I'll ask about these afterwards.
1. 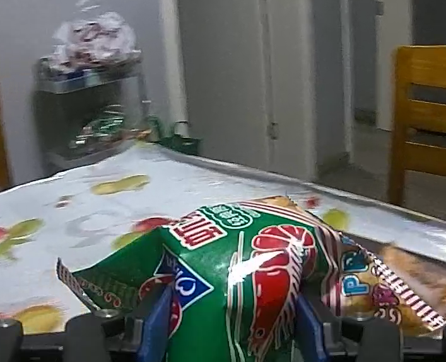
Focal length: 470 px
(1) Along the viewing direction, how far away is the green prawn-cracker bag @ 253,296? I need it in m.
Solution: Roughly 0.13 m.
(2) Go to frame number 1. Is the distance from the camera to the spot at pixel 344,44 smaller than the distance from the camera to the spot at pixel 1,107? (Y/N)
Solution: N.
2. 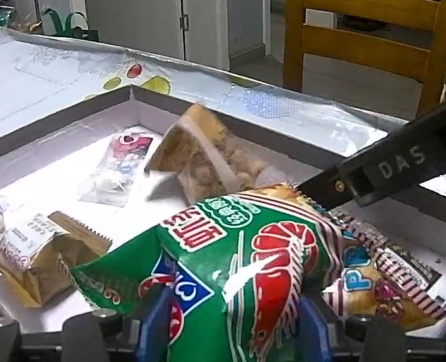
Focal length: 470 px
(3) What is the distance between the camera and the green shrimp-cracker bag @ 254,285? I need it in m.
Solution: Roughly 0.13 m.
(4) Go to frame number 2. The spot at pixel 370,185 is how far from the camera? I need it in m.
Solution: Roughly 0.17 m.
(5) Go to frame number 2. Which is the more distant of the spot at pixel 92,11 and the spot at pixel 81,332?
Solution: The spot at pixel 92,11.
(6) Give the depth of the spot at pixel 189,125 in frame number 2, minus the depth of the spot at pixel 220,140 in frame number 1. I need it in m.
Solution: -2.76 m.
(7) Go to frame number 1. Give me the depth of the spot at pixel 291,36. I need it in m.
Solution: Roughly 2.46 m.
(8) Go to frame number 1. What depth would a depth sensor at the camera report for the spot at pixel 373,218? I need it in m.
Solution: Roughly 0.49 m.
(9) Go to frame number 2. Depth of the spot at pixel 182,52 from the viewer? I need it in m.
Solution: Roughly 2.69 m.
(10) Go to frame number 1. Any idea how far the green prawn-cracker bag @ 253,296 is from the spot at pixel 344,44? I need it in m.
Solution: Roughly 2.78 m.
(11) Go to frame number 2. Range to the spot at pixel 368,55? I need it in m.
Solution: Roughly 1.03 m.
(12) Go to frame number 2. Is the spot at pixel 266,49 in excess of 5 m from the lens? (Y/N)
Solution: N.
